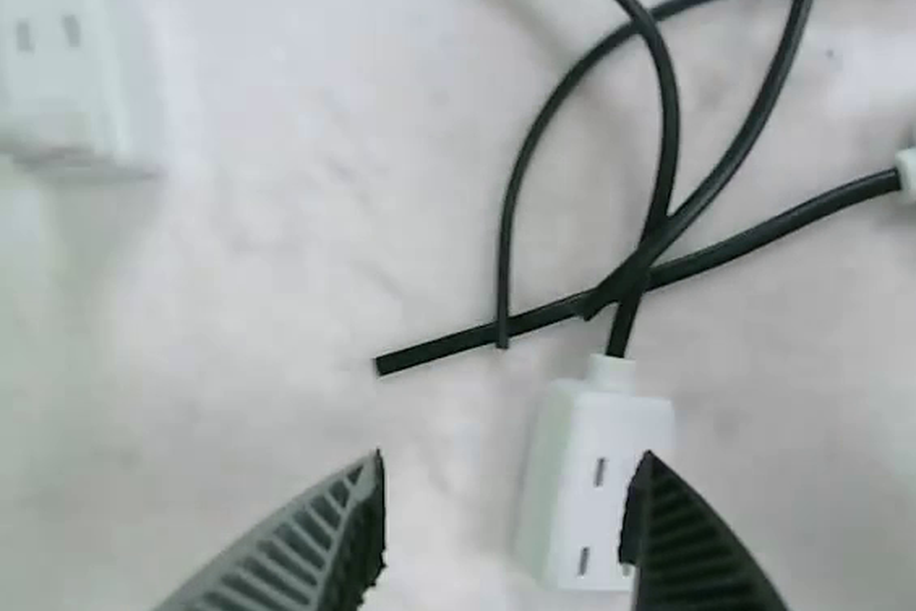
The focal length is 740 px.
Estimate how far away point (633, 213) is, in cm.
16.4
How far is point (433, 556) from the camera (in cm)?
18.7
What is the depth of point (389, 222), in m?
0.169
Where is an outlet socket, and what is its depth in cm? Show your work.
Pixel: (584, 499)
Opposite edges: (561, 589), (624, 359)
Apparent size = sqrt((624 - 561)**2 + (589 - 359)**2) = 238 px
Physical size ~ 5.9 cm
Depth = focal length * physical size / apparent size = 740 * 5.9 / 238 = 18.3 cm
